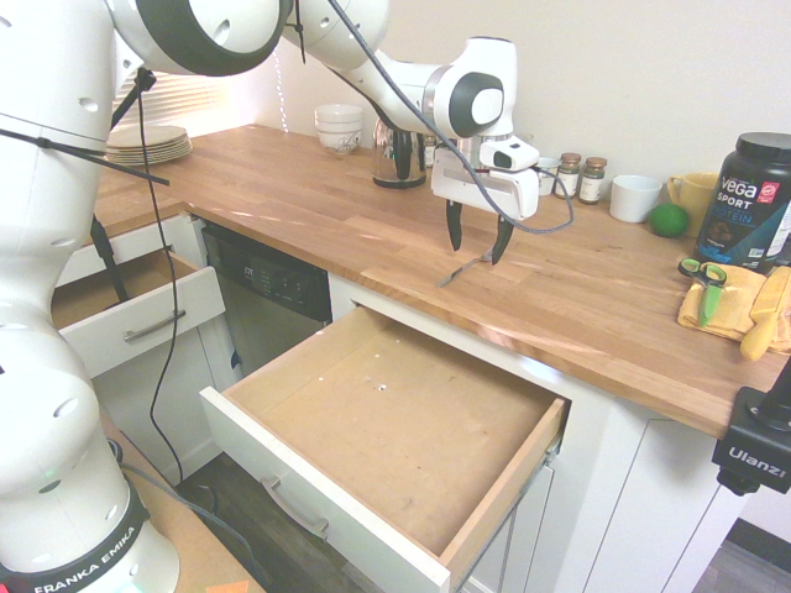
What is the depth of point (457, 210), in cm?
85.2
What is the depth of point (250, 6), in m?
0.330
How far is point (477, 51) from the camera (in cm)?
66.1
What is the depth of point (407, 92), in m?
0.672
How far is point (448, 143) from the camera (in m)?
0.822
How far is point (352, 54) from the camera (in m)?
0.493
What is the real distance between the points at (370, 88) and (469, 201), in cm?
25.6
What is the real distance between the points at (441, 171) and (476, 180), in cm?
7.3
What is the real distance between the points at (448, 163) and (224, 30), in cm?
53.4
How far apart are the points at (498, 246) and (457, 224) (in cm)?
9.2
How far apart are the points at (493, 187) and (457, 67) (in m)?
0.198
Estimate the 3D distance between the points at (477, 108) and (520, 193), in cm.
15.2
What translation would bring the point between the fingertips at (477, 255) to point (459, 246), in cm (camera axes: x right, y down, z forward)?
-3.1, -1.8, 2.0
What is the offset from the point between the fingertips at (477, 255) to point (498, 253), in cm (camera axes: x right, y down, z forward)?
2.7, 0.2, -4.9
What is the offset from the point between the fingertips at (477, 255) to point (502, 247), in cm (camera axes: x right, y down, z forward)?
3.3, -0.8, -5.1
